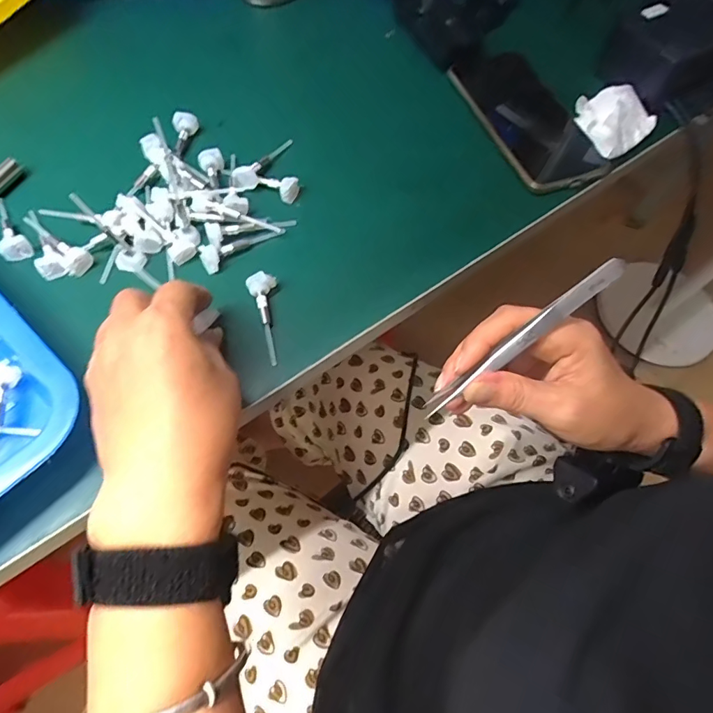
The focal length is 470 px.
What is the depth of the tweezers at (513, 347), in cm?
26.1
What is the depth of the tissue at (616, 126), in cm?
40.3
